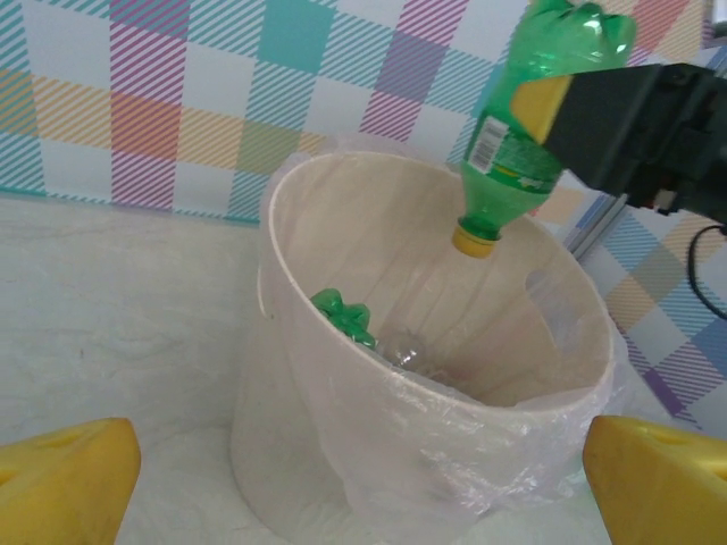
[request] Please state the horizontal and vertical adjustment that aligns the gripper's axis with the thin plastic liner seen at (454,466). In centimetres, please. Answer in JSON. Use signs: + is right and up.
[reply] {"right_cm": 4.7, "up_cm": -10.7}
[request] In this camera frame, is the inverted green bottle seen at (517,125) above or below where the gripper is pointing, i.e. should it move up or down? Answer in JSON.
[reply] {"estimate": "up"}
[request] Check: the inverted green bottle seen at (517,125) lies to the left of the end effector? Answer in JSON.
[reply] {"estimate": false}
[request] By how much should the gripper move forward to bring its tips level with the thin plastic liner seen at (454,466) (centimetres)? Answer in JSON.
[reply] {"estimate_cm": 8.6}
